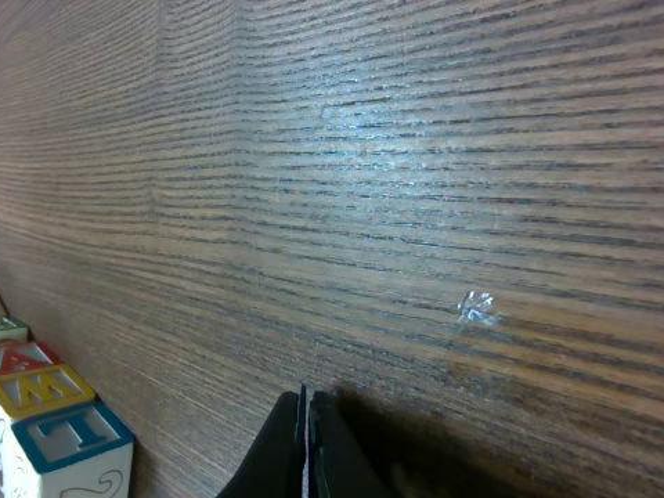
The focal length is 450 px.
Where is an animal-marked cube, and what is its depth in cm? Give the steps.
Location: (71, 444)
Opposite edges: (6, 449), (132, 449)
Size in pixels = 132 − 6 = 126 px
Physical size ≈ 3.9 cm
Distance = focal length × physical size ÷ size in pixels = 450 × 3.9 ÷ 126 = 13.9 cm
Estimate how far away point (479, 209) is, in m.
0.076
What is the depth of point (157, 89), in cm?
14.0
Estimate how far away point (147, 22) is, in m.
0.143
